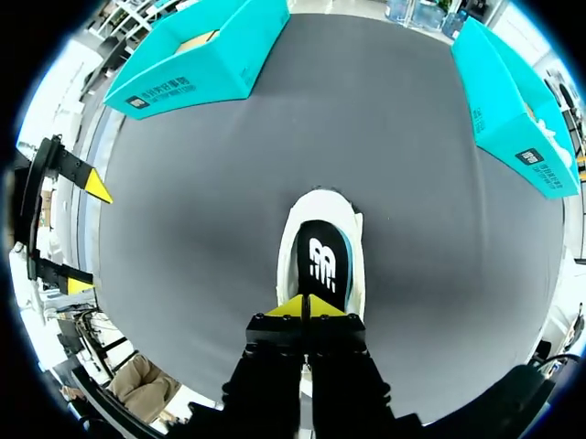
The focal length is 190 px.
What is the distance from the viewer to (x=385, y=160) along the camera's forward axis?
0.237 meters

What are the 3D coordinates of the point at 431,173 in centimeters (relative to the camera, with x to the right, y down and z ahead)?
(17.9, -7.5, 22.9)

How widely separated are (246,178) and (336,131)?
143 mm

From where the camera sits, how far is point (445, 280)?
8.92 inches

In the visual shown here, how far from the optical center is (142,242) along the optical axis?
288mm

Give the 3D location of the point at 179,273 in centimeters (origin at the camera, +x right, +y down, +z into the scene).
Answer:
(-22.2, 8.5, 27.4)

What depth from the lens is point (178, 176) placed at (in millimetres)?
274

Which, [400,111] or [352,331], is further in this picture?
[400,111]

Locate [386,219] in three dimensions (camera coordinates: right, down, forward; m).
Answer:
(0.104, -0.007, 0.238)

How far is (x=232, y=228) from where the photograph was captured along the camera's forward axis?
10.28 inches

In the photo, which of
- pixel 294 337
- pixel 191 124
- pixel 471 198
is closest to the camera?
pixel 294 337

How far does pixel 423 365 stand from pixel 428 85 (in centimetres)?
49.9

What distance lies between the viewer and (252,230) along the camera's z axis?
258mm

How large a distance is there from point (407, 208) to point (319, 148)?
0.146 m

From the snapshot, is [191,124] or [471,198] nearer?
[471,198]

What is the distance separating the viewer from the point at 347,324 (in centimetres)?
8.2

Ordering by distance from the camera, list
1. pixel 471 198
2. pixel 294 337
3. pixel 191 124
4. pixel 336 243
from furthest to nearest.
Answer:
pixel 191 124 > pixel 471 198 > pixel 336 243 > pixel 294 337

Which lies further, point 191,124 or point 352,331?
point 191,124

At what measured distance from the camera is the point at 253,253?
0.258 meters

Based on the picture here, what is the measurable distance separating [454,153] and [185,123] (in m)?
0.474

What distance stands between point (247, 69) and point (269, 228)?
25.8 cm

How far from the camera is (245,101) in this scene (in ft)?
0.850

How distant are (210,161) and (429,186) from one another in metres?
0.333
